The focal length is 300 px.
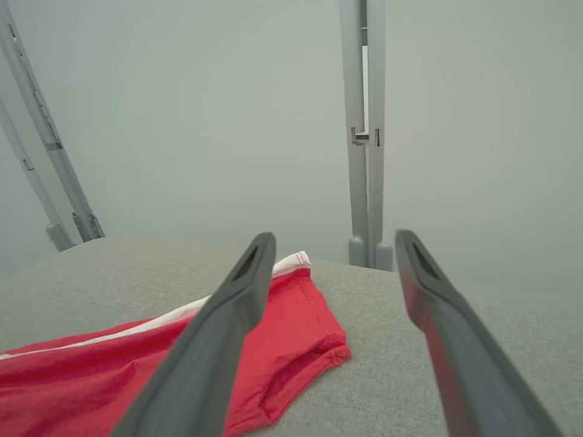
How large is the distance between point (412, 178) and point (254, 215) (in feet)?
1.410

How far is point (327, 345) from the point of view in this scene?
266 millimetres

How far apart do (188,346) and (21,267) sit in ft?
4.115

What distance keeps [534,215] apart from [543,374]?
0.408 metres

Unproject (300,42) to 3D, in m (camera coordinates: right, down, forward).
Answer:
(0.018, -0.350, 0.589)

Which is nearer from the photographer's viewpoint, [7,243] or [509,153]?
[509,153]

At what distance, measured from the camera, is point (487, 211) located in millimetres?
553

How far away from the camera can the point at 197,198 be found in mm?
902

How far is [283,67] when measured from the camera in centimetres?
62.5

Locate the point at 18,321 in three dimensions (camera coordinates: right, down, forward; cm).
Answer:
(-34.5, 13.1, 40.1)

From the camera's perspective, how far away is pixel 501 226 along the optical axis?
55.2cm

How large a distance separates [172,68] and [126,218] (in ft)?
1.885

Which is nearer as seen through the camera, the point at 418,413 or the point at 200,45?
the point at 418,413

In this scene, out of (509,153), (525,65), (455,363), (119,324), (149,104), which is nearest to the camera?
(455,363)

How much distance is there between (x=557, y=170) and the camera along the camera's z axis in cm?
47.1

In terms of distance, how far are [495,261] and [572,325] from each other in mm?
353

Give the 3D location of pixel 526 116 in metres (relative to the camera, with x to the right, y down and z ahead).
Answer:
(0.398, -0.175, 0.462)

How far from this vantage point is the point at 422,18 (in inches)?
18.68

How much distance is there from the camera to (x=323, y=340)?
26.7 cm

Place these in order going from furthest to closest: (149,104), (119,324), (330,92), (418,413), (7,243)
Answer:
(7,243), (149,104), (330,92), (119,324), (418,413)

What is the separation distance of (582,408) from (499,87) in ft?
1.550

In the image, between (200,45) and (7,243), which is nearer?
(200,45)

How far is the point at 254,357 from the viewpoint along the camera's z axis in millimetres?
267
